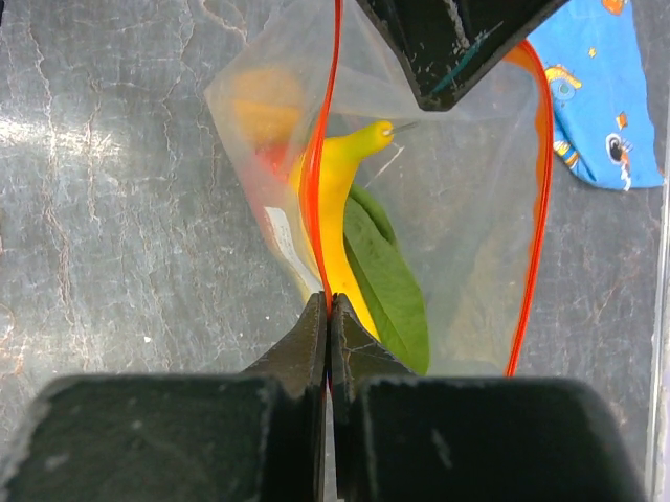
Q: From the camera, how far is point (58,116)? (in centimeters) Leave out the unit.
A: 30.5
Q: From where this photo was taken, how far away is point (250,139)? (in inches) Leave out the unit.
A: 13.8
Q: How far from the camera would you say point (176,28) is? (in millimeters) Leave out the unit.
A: 333
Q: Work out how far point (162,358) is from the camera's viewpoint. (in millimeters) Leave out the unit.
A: 325
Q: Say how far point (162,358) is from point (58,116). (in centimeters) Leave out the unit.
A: 20.2
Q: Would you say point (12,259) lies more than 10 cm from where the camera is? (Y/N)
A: Y
